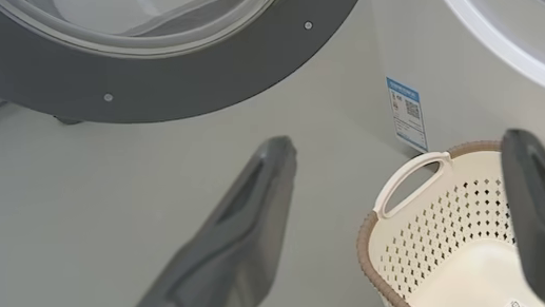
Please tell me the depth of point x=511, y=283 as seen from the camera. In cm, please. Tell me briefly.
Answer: From the viewpoint of this photo, point x=511, y=283 is 57.0 centimeters away.
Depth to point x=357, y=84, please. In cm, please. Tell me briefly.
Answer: Point x=357, y=84 lies at roughly 96.6 centimeters from the camera.
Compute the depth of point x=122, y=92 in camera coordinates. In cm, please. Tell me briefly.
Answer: Point x=122, y=92 is at a depth of 53.7 centimeters.
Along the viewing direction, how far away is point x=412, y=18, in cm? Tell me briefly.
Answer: Looking through the camera, point x=412, y=18 is about 59.0 centimeters away.
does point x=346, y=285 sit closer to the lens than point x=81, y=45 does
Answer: No.
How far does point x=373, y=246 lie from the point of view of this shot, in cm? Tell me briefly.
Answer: The distance between the lens and point x=373, y=246 is 51.8 centimeters.
